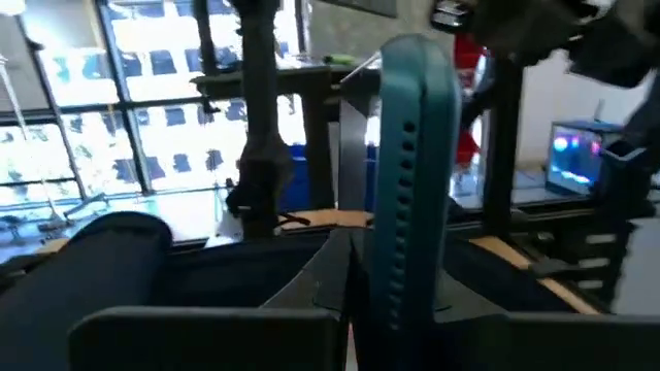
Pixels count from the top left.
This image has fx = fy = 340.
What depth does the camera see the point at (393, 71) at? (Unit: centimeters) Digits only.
5.2

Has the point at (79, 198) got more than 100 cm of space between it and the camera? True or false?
true

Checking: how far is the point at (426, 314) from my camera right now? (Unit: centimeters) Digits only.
6.1

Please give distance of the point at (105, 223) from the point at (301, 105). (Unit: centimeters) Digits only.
63.8

